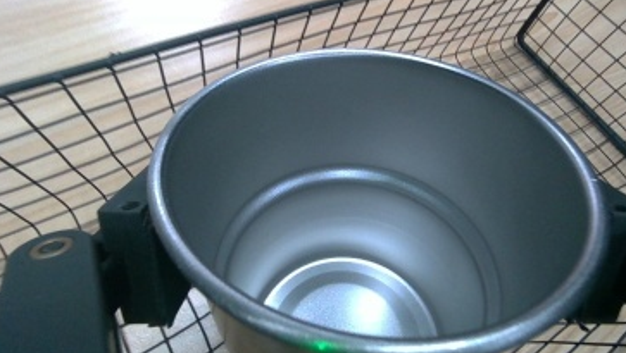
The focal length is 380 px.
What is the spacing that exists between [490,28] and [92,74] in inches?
9.18

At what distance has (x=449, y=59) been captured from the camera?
9.14 inches

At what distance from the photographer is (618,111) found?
22.8 cm

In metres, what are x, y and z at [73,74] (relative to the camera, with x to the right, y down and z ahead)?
(-0.063, -0.027, 0.101)

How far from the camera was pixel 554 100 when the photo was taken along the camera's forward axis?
22.6 cm

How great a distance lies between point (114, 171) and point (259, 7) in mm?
133

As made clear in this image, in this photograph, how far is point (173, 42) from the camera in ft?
0.36

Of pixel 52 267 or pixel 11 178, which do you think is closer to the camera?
pixel 52 267

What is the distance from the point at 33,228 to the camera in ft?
0.52

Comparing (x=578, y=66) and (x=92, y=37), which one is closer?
(x=92, y=37)

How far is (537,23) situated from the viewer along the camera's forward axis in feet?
0.84

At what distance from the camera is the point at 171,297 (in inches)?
3.25

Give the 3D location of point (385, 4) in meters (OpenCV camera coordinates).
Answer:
(0.050, -0.119, 0.252)

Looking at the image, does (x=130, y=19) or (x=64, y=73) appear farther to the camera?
(x=130, y=19)

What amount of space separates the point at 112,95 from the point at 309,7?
0.12 m

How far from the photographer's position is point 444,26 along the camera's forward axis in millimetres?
243

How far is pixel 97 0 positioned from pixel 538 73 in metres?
0.28

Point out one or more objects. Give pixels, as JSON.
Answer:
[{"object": "metal cup", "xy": [373, 219]}]
